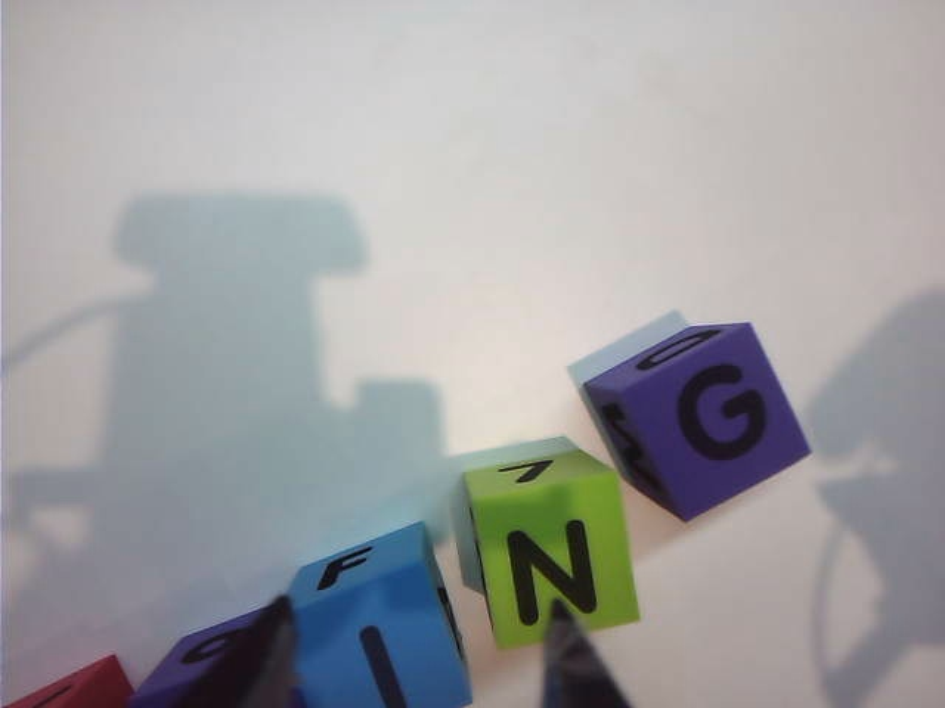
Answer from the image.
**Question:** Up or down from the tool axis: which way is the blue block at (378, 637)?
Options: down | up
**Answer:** down

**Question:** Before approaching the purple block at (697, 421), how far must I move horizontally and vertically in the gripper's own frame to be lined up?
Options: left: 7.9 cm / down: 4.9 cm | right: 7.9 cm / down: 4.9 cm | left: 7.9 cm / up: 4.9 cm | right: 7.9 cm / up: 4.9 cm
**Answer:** right: 7.9 cm / down: 4.9 cm

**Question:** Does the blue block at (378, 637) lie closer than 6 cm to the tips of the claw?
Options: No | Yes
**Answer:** No

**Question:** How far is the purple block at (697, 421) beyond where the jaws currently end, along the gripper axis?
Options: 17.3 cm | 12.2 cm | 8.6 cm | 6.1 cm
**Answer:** 12.2 cm

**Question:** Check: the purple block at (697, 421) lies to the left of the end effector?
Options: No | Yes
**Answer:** No

